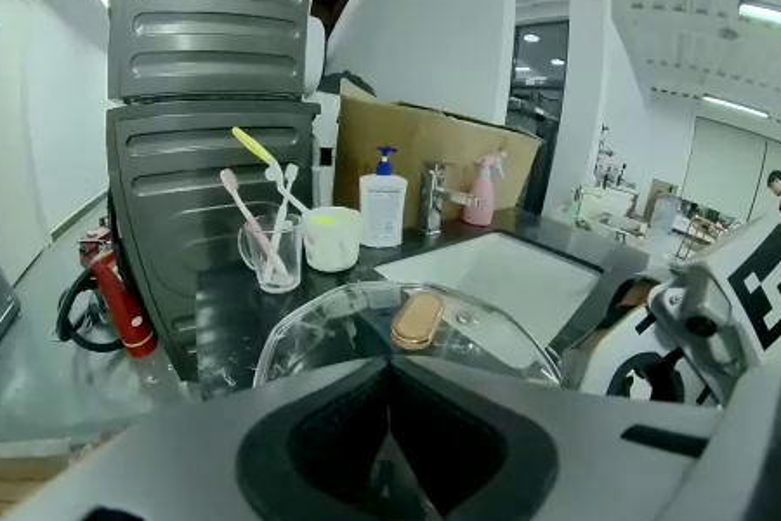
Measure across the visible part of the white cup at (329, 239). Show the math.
Actual span: about 9.0 cm
Edges: (304, 239), (360, 239)
Span in pixels = 360 - 304 = 56 px
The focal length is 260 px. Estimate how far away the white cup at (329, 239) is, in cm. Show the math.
Depth = focal length * actual span / span in pixels = 260 * 9.0 / 56 = 41.8 cm
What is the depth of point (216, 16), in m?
0.43
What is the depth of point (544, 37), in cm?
395.2
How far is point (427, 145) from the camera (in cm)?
63.4
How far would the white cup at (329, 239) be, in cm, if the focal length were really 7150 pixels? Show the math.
Depth = focal length * actual span / span in pixels = 7150 * 9.0 / 56 = 1149.1 cm
